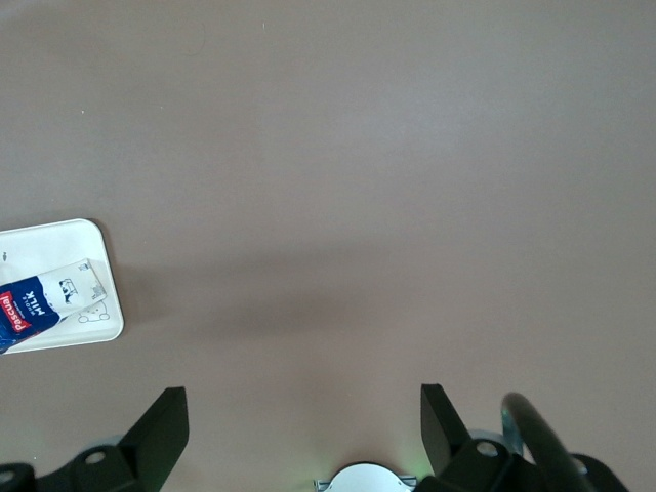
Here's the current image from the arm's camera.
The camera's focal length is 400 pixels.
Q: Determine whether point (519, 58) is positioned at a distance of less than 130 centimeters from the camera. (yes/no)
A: Yes.
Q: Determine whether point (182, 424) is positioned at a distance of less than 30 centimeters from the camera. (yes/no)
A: Yes.
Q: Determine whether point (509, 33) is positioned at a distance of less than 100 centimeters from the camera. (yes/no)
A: Yes.
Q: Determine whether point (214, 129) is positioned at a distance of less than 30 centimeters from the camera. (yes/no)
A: No.
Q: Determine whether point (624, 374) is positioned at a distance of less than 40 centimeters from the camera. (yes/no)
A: No.
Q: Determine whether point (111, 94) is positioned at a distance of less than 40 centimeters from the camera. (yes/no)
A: No.
